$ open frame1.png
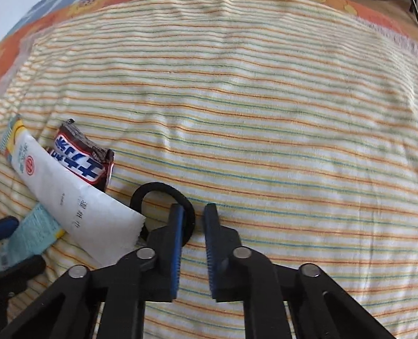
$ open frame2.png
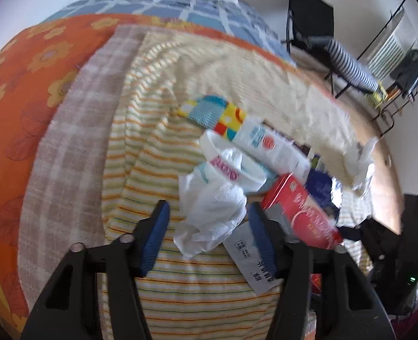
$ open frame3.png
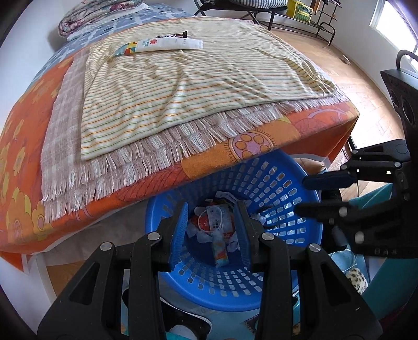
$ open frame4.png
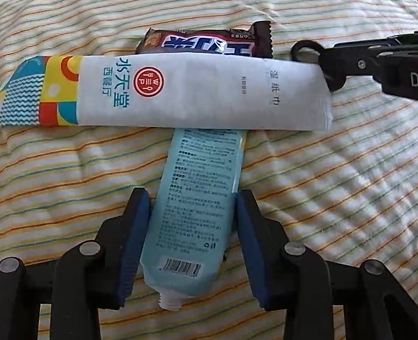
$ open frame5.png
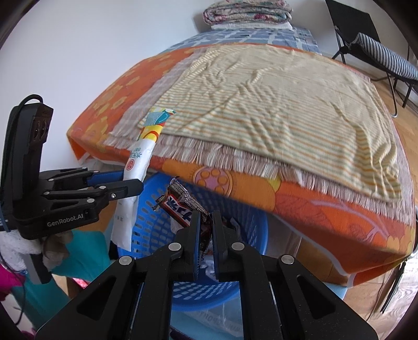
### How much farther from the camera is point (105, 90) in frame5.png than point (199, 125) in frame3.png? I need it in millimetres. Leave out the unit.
463

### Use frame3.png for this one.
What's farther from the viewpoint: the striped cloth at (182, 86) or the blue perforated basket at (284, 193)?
blue perforated basket

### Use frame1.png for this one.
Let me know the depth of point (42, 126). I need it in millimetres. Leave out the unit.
161

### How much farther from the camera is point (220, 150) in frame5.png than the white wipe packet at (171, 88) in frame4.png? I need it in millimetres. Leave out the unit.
93

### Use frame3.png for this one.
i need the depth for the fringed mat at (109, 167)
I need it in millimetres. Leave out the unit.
152

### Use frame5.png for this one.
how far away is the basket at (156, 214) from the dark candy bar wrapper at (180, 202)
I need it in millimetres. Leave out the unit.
226

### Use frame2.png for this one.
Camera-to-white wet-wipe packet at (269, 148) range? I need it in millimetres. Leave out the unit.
182

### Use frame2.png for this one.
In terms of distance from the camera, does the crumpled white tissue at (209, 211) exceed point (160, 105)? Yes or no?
no

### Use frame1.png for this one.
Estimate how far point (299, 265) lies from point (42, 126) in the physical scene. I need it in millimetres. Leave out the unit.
230

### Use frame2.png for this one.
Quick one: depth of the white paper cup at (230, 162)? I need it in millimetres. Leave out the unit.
131

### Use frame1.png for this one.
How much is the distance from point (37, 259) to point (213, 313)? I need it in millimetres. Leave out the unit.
121

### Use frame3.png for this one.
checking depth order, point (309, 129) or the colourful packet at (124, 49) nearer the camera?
point (309, 129)

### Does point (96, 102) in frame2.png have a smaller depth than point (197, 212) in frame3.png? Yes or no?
yes

